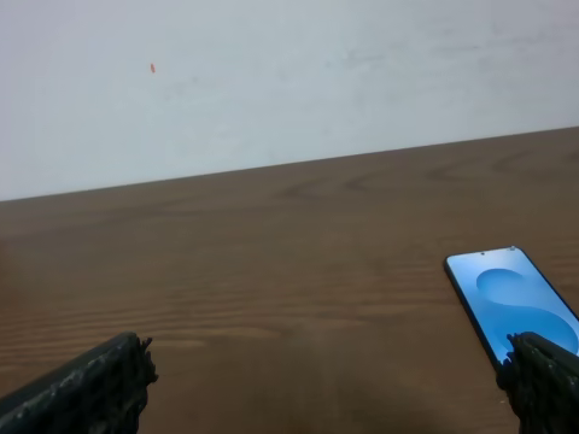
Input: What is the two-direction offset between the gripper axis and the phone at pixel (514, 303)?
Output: Go 6.0 in to the right and 4.9 in down.
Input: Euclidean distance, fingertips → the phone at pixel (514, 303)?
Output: The phone at pixel (514, 303) is 10.5 in away.
